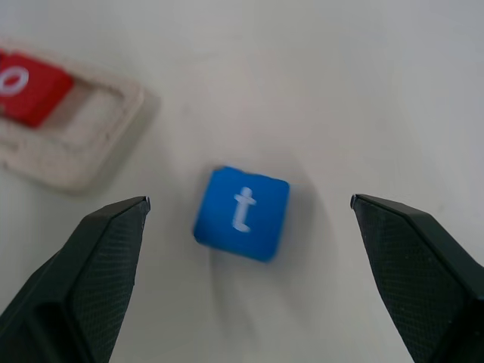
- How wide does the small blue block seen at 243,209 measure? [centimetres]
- 3.3 cm
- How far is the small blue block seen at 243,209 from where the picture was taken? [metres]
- Estimated at 0.120 m.
